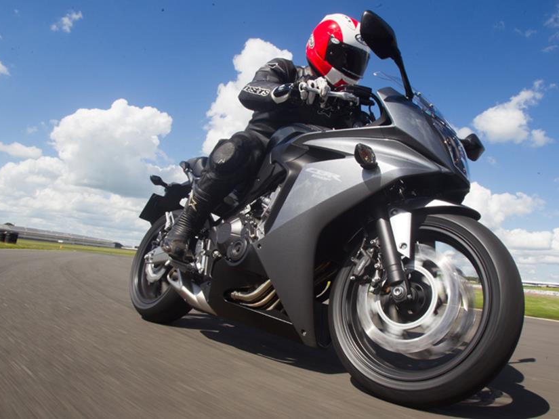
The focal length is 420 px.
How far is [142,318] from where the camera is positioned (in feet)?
12.2

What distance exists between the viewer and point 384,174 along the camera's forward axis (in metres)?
2.11

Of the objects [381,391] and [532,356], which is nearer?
[381,391]

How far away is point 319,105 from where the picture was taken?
2739 millimetres

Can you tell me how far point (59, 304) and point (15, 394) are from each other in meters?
2.38

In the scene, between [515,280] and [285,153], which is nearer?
[515,280]

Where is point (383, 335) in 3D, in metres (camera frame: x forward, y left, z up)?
(2.05, -0.51, -0.61)

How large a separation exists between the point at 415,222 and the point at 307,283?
2.12 feet

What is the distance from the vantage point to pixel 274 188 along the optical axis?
2.82 meters

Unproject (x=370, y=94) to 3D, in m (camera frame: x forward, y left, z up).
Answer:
(2.59, -0.55, 0.70)

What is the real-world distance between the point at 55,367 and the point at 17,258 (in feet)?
29.3

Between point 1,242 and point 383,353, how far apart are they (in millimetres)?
31548

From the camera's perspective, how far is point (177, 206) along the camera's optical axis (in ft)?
13.3

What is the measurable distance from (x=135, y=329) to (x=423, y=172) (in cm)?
238

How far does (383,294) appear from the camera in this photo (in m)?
2.09

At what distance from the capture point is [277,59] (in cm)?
321

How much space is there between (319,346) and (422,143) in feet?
3.95

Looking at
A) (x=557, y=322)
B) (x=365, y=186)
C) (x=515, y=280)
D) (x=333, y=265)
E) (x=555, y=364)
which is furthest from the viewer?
(x=557, y=322)

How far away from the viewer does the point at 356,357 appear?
6.72 feet

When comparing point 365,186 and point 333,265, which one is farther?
point 333,265

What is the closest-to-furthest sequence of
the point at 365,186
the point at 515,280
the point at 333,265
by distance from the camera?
1. the point at 515,280
2. the point at 365,186
3. the point at 333,265

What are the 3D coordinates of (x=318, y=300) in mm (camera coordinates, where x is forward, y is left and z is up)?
(2753, -251, -594)

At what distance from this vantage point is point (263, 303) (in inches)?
103
